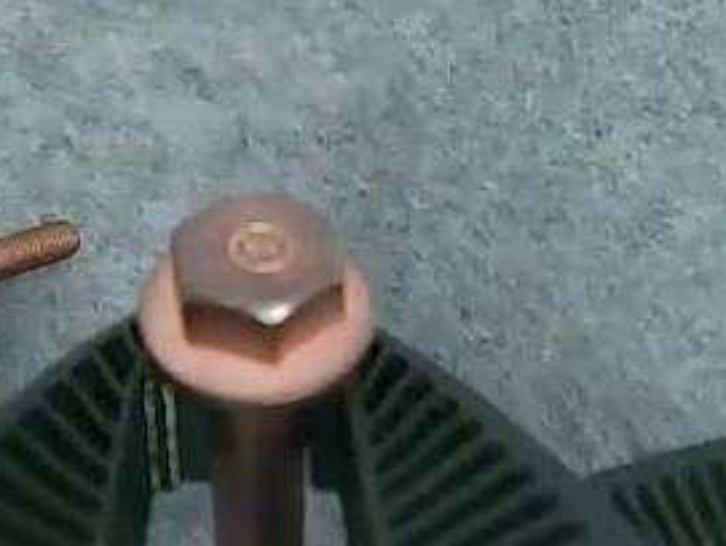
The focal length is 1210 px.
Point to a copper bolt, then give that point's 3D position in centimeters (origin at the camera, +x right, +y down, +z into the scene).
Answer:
(253, 370), at (-1.0, 0.9, 10.8)

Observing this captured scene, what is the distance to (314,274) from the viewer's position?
4.18 inches

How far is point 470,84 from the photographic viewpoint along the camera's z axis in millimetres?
419

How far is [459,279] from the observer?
0.37 meters

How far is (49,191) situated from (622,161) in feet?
0.71

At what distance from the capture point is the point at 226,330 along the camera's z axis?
0.349 ft

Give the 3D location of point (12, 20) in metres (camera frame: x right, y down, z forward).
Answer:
(-0.100, -0.072, 0.335)

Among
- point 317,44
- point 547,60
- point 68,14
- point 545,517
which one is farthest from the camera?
point 547,60

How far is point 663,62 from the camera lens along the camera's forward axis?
19.06 inches

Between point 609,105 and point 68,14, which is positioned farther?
point 609,105

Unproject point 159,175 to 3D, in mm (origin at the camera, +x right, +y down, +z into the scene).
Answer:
(-56, -27, 333)

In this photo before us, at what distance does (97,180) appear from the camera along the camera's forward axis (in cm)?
32.2

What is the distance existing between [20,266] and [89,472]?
0.648ft

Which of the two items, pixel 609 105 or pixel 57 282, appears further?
pixel 609 105

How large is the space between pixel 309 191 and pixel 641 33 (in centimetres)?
19.8

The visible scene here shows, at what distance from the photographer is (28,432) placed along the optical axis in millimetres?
106

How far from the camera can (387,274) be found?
14.00 inches

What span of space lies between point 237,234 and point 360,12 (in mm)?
314
